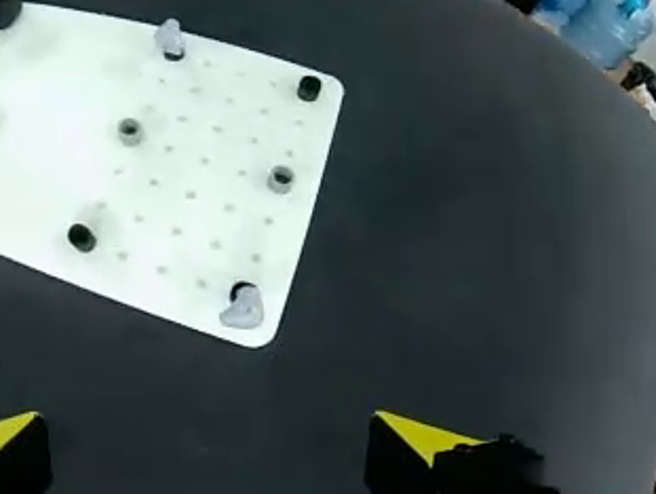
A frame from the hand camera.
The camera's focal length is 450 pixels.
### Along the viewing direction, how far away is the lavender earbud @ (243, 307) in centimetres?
16.9cm

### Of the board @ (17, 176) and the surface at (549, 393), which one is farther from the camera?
The surface at (549, 393)

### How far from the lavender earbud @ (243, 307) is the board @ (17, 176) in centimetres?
13.7cm

